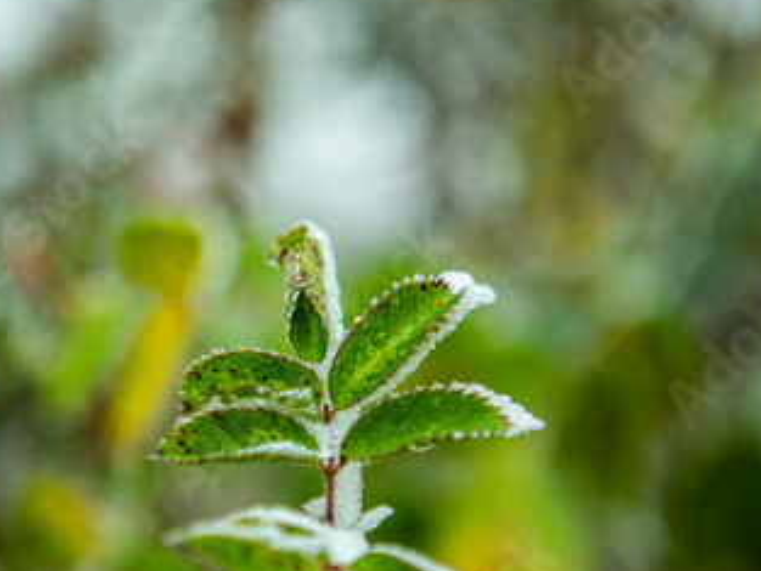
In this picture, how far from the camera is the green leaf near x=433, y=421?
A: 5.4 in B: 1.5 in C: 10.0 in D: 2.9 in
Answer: C
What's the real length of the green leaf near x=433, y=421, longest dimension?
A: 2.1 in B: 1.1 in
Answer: B
